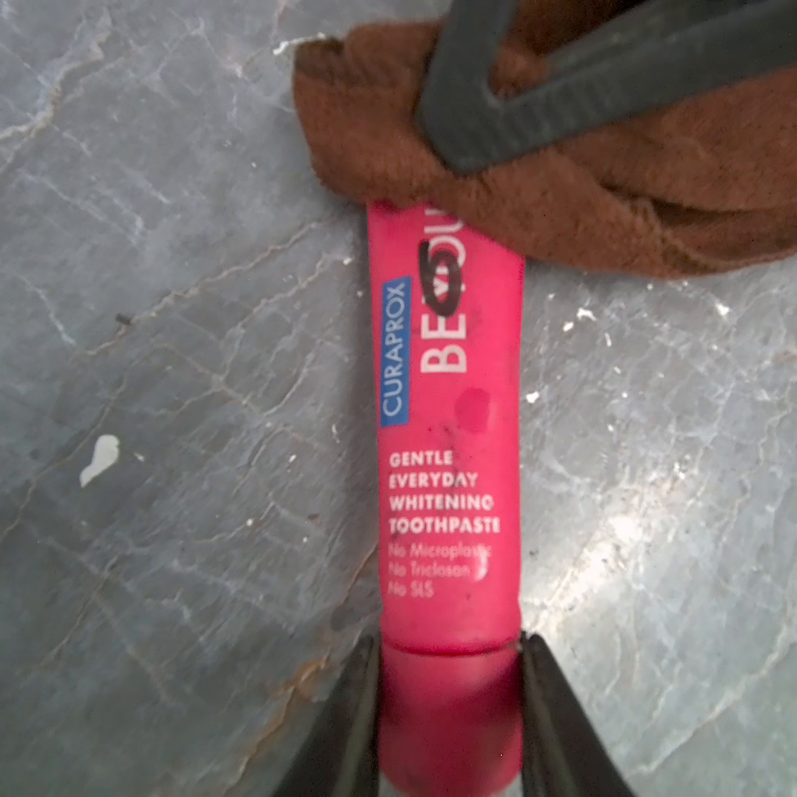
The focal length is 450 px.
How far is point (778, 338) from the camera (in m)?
0.132
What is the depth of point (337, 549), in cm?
10.6
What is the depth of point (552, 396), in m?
0.120
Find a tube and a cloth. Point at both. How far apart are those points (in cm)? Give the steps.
Tube: at (445, 427), depth ≈ 8.7 cm
Cloth: at (710, 178), depth ≈ 9.6 cm
Gap in the image plane ≈ 7.5 cm
Depth gap = 9.6 - 8.7 = 0.9 cm
Total distance = √(gap in the image plane² + depth gap²) = √(7.5² + 0.9²) = 7.6 cm
